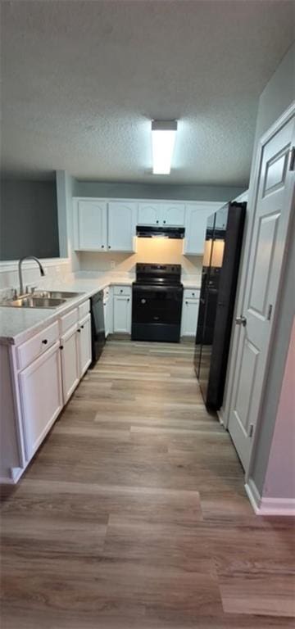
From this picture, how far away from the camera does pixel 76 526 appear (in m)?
1.39

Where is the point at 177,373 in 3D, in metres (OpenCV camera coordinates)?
(0.35, 0.68, 3.13)

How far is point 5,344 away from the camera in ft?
4.63

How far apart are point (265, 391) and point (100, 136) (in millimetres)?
2533

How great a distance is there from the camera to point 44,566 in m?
1.22

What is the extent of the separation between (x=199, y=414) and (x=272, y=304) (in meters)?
1.37

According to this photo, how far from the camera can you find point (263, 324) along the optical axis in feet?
4.97

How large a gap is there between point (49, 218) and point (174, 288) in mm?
2460

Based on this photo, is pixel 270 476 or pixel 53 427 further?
pixel 53 427

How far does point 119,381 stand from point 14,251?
10.7 feet

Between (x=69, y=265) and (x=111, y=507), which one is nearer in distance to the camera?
(x=111, y=507)

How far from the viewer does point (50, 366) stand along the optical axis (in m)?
1.94

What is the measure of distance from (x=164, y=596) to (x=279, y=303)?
4.53 ft

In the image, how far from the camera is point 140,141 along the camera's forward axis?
2.55m

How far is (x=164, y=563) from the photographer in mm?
1237

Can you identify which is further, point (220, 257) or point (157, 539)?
point (220, 257)

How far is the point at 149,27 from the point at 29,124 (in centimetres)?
147

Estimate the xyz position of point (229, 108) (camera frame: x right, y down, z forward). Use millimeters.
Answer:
(591, -1494, 1947)

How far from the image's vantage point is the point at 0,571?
120 centimetres

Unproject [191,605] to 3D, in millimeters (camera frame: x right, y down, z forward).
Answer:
(179, 1190, 1098)

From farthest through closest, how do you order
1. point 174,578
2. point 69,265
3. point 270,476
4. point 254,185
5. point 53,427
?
point 69,265
point 53,427
point 254,185
point 270,476
point 174,578

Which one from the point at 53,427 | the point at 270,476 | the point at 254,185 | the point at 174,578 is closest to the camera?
the point at 174,578

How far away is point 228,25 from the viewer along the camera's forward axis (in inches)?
49.3
